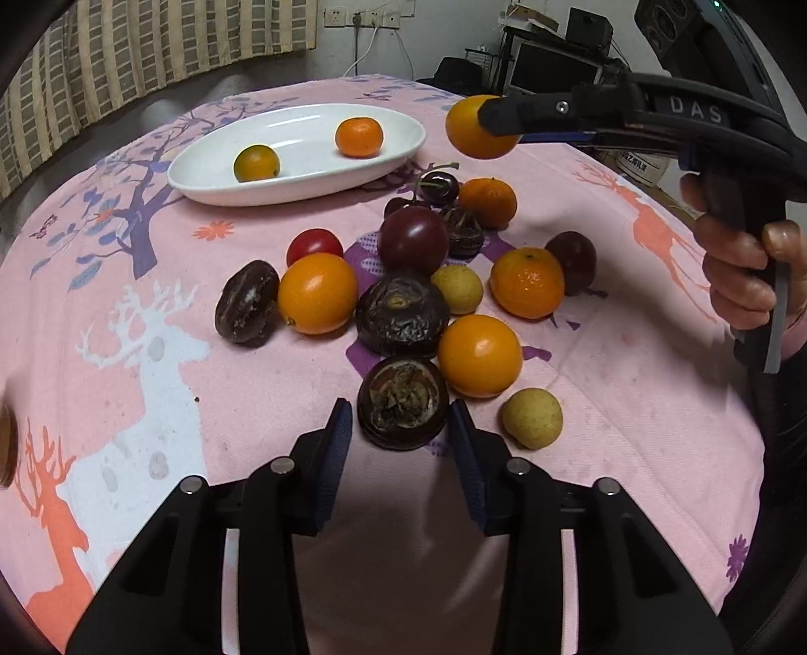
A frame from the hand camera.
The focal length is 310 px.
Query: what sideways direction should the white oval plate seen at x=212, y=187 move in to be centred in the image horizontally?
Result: right
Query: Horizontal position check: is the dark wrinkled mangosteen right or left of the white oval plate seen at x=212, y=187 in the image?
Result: right
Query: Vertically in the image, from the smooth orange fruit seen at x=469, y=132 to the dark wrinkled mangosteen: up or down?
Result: down
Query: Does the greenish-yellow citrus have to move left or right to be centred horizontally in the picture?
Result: right
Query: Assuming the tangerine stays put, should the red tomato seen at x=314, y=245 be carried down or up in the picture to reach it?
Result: up
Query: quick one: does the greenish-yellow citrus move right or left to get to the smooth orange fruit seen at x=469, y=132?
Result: right
